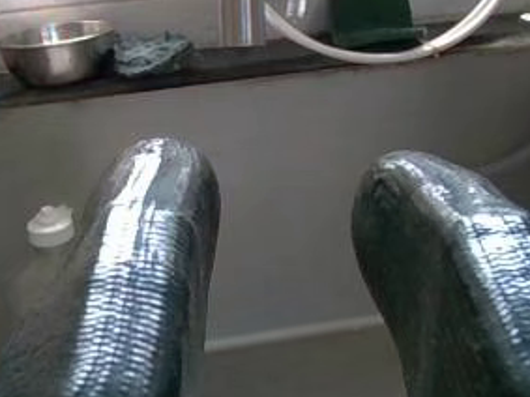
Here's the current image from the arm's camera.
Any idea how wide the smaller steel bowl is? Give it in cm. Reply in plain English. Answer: The real width of the smaller steel bowl is roughly 7.5 cm.
